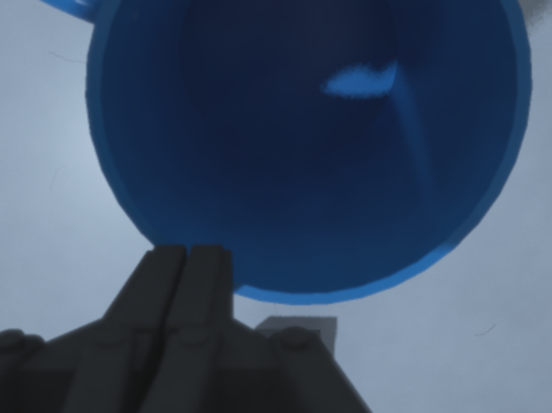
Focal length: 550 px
[request] Out of the mug at (300, 76) and the spot at (453, 164), which one is the farther away? Answer in a sentence.
[reply] My answer is the mug at (300, 76).
[request] How far is the spot at (453, 164) to the spot at (490, 409)? Answer in a sentence.
[reply] I'd say 19.2cm.
[request] Of the spot at (369, 264) and the spot at (346, 80), which sits deeper in the scene? Answer in a sentence.
[reply] The spot at (346, 80) is further.
[request] Depth estimate for the spot at (490, 409), please. Answer in a sentence.
[reply] That's 28.0cm.
[request] The spot at (414, 384) closer than the spot at (465, 151)?
[reply] No.
[request] the depth at the spot at (447, 306)? Tell me briefly.
[reply] Roughly 25.7cm.
